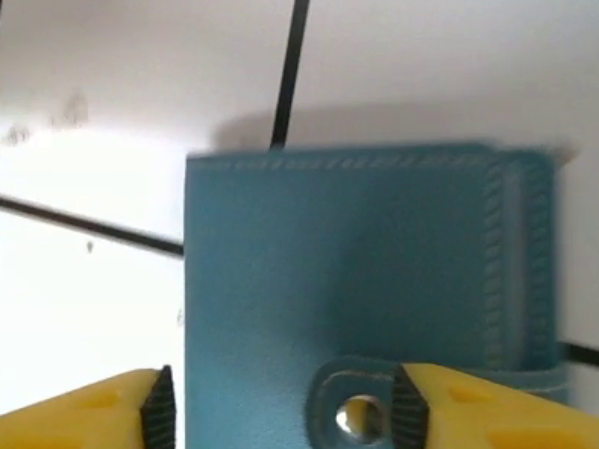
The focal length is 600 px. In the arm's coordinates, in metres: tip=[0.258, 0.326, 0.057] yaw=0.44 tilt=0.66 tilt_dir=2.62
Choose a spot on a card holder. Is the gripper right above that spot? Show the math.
Card holder: at (361, 263)
Going straight down, the gripper lands at: (333, 363)
Gap right in the picture ≈ 0.005 m
Gap up in the picture ≈ 0.018 m
Picture right, in the arm's axes = (cos(yaw), sin(yaw)) = (cos(0.44), sin(0.44)) = (0.905, 0.426)
Picture up, in the arm's axes = (-sin(yaw), cos(yaw)) = (-0.426, 0.905)
Move = gap right * picture right + gap up * picture up = 0.005 * (0.905, 0.426) + 0.018 * (-0.426, 0.905) = (-0.003, 0.018) m
Target = tip + move = (0.258, 0.326) + (-0.003, 0.018) = (0.255, 0.344) m
Distance to move = sqrt((-0.003)^2 + 0.018^2) = 0.018 m
Lined up (within 0.02 m)? 0.018 < 0.02, so yes
